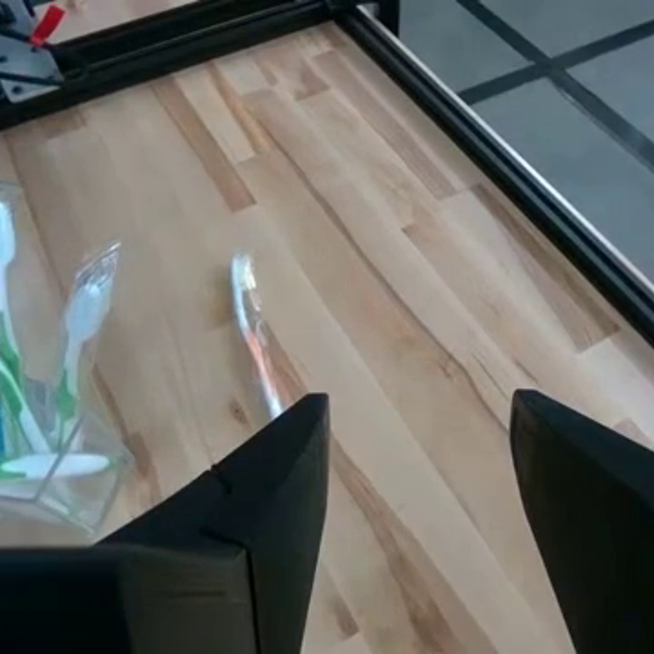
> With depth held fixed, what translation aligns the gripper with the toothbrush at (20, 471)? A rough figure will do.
19 cm to the left, 12 cm down
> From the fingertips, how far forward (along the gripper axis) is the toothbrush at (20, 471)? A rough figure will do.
16 cm
